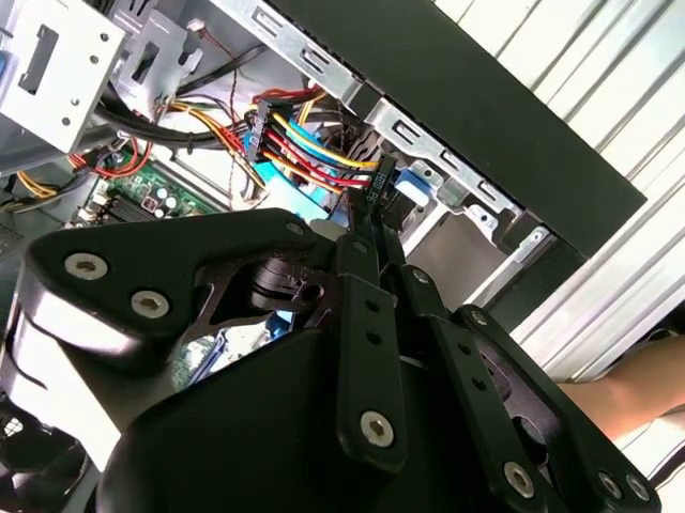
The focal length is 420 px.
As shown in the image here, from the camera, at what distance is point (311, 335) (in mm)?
88

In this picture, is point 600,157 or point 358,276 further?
point 600,157

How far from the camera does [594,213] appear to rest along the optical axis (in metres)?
0.186

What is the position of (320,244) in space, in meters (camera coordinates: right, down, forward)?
(-0.006, -0.003, 0.124)

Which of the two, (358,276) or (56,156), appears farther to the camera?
(56,156)

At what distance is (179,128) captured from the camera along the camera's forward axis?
0.338m

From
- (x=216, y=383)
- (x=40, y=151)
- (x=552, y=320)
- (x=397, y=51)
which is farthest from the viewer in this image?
(x=552, y=320)

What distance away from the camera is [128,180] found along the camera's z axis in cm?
34.4

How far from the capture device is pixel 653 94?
330 millimetres

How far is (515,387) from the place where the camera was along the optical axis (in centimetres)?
10.6

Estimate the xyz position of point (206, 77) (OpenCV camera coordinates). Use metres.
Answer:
(-0.104, -0.136, 0.324)

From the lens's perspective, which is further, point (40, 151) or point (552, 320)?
point (552, 320)

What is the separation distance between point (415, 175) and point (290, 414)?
150mm

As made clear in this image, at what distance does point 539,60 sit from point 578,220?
19.4cm

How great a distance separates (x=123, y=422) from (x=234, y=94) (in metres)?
0.309

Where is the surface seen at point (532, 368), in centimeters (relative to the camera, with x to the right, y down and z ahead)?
(5.0, 3.0, 10.9)

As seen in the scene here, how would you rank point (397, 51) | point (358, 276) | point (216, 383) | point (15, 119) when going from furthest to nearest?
point (15, 119) → point (397, 51) → point (358, 276) → point (216, 383)

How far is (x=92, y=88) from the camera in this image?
0.582ft

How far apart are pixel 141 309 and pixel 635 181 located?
41.1 centimetres

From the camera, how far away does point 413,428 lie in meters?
0.077

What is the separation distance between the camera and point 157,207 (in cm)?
34.9

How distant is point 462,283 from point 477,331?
13.0cm

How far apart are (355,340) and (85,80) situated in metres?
0.171
